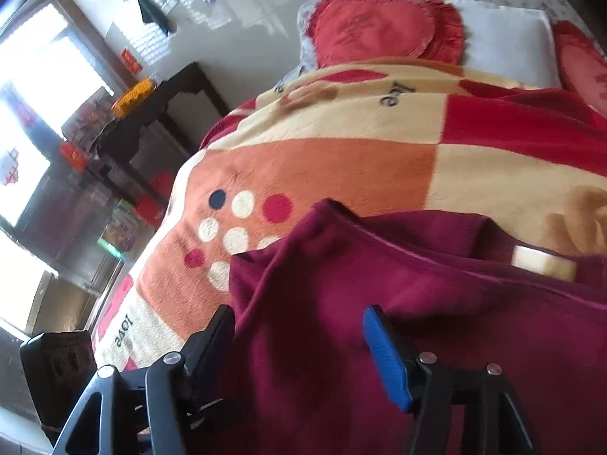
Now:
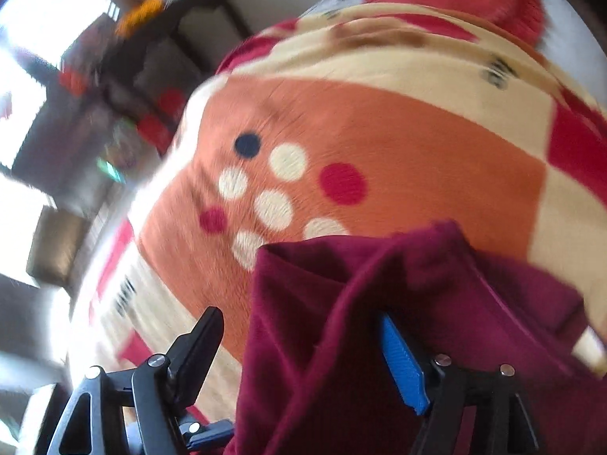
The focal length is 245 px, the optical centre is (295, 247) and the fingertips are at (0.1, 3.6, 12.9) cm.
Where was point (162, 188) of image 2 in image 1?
[157, 243]
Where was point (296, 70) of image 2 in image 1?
[251, 139]
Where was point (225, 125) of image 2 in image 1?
[203, 188]
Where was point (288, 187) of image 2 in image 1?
[244, 222]
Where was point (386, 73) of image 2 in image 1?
[308, 126]
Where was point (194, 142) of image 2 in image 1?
[181, 206]
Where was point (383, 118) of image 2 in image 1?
[304, 157]
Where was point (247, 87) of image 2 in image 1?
[218, 157]
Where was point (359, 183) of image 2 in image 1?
[287, 205]
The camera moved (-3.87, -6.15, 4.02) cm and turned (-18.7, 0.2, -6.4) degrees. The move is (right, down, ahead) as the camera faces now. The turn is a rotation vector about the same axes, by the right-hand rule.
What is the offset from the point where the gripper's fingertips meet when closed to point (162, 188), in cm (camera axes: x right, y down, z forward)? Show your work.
Match in image 1: (157, 243)
Lens distortion: too large to triangulate
Estimated depth ~ 28.1 cm
Right of the camera ~ -17.5 cm
Down from the camera ~ -7.8 cm
From the fingertips = (right, down, depth) - fingertips = (-17.5, -7.8, 28.1) - (0.1, 3.6, 12.9) = (-17.6, -11.4, 15.2) cm
Between the fingers? no
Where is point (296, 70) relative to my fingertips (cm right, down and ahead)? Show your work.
Match in image 1: (251, 139)
Lens distortion: too large to triangulate
Estimated depth ~ 19.8 cm
Right of the camera ~ 0.1 cm
Down from the camera ~ -17.7 cm
From the fingertips = (right, down, depth) - fingertips = (0.1, -17.7, 19.8) - (0.1, 3.6, 12.9) = (0.0, -21.3, 6.9) cm
Between the fingers? no
